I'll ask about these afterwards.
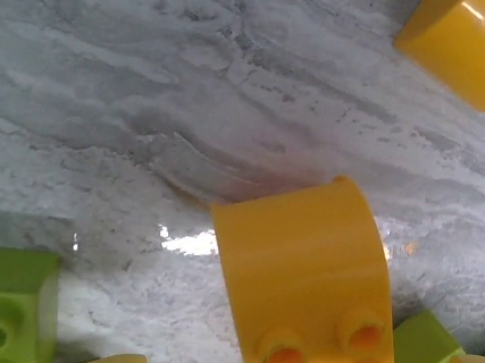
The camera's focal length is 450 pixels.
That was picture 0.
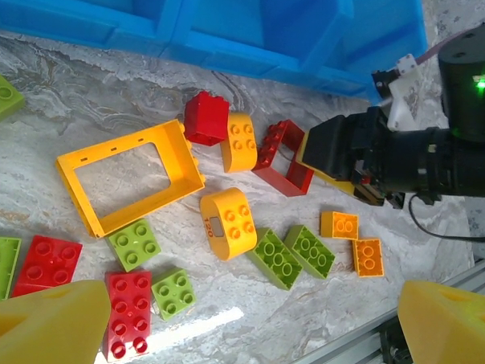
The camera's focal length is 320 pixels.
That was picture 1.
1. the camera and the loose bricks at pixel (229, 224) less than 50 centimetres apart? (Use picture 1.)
Yes.
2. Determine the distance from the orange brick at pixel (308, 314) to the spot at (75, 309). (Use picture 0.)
Best guess: 6.8 centimetres.
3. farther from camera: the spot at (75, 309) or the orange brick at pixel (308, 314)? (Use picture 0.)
The spot at (75, 309), I'd say.
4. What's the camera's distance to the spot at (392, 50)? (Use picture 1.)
Its depth is about 40.0 centimetres.
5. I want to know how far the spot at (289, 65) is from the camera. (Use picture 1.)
Close to 32.2 centimetres.
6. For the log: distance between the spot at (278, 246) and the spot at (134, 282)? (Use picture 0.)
My estimate is 5.3 centimetres.
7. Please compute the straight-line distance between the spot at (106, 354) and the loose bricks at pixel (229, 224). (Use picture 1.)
It's about 13.6 centimetres.
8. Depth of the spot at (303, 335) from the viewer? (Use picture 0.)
8.3 centimetres, roughly.
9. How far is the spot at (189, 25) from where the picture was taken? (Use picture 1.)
That's 24.0 centimetres.
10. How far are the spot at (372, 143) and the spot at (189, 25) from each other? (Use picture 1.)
17.6 centimetres or so.
